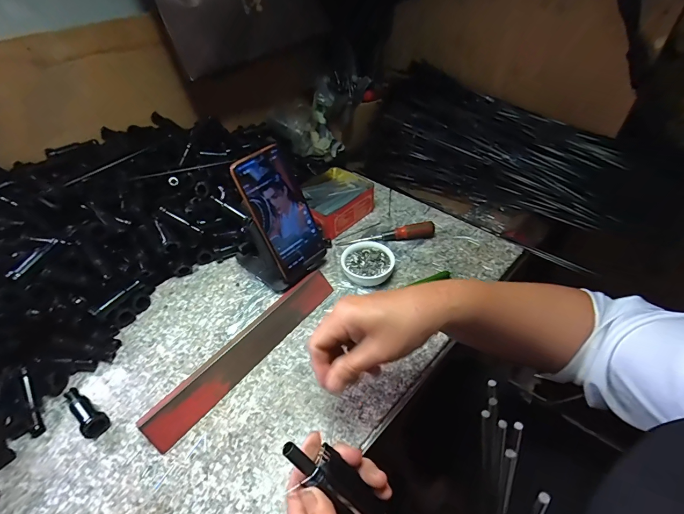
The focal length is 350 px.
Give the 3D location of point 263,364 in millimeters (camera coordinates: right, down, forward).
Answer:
(-91, 125, 409)

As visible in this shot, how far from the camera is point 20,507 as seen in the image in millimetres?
315

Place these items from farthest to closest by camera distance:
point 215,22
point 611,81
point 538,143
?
point 611,81, point 538,143, point 215,22

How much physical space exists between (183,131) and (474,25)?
58.8 centimetres

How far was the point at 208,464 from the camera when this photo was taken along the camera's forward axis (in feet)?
1.094

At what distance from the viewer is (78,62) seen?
1.766 feet

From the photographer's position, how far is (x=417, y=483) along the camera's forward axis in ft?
2.789

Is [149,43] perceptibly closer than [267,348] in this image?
No

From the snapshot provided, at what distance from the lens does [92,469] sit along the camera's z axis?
1.100 feet

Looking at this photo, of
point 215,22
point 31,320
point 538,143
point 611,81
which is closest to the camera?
point 31,320

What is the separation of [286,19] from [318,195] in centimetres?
39.2

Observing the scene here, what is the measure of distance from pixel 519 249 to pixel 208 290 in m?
0.465

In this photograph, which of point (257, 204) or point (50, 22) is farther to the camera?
point (50, 22)

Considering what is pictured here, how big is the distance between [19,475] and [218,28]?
2.047 ft

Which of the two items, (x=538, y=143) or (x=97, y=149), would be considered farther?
(x=538, y=143)

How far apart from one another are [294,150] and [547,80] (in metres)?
0.559

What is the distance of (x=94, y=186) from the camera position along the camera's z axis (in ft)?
1.709

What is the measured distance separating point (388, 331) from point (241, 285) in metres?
0.284

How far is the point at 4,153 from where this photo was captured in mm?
510

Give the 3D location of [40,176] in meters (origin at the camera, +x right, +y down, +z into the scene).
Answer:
(-0.433, -0.116, 0.505)

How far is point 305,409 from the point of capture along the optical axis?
36.8 cm

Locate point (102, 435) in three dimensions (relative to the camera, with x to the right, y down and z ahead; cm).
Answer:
(-24.3, 18.1, 35.7)

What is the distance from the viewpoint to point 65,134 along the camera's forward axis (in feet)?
1.796
